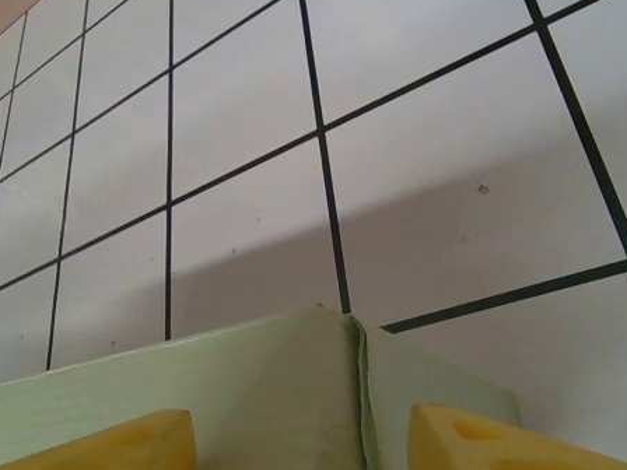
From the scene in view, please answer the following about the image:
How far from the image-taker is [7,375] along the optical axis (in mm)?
338

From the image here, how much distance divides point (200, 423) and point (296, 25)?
0.802 ft

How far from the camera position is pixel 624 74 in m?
0.19

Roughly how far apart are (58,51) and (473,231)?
1.321 ft

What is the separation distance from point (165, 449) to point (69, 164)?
34.9 cm

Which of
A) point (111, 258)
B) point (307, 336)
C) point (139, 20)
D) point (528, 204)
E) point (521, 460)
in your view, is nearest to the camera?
point (521, 460)

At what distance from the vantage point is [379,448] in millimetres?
94

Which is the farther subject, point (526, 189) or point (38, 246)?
point (38, 246)

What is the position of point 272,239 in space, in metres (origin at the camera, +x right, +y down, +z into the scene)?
(-0.019, 0.002, 0.254)

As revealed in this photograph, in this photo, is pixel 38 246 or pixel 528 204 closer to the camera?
pixel 528 204

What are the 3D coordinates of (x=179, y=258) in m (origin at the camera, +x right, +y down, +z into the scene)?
(-0.070, 0.012, 0.285)

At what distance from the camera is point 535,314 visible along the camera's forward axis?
18.2 centimetres

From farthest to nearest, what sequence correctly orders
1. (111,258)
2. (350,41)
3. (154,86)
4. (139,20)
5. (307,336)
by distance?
(139,20), (154,86), (111,258), (350,41), (307,336)

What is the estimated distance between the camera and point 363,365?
99 mm

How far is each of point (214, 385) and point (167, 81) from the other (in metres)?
0.28

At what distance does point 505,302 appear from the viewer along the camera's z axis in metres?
0.19

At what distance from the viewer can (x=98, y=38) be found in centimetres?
41.9

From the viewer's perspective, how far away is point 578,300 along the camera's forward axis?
17.6 cm

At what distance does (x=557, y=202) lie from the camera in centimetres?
19.0

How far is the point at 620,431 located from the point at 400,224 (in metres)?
0.10

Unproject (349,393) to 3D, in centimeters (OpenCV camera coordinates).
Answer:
(0.6, 2.7, 9.4)

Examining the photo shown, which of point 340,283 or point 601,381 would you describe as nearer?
point 601,381

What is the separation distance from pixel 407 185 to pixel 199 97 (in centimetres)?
15.5
